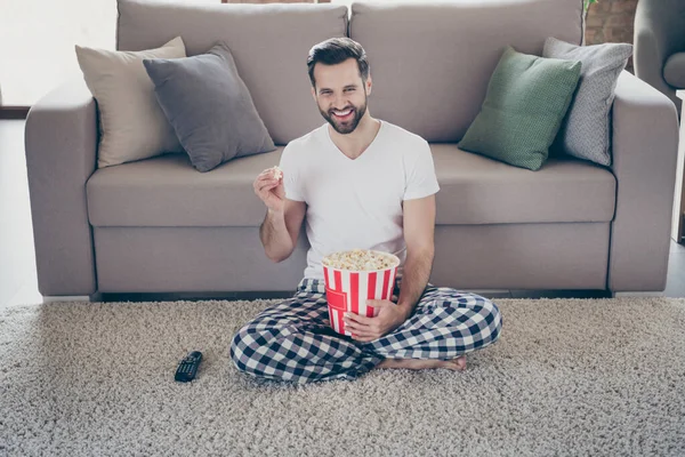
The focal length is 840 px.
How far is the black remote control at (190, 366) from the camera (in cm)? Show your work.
Opposite edges: (194, 350), (182, 382)
Physical size across the line of sight ≈ 8.9 cm
Size in the image = √((194 − 182)² + (382 − 350)²) = 34 px
Depth = focal length × physical size / size in the image = 840 × 8.9 / 34 = 219.9 cm
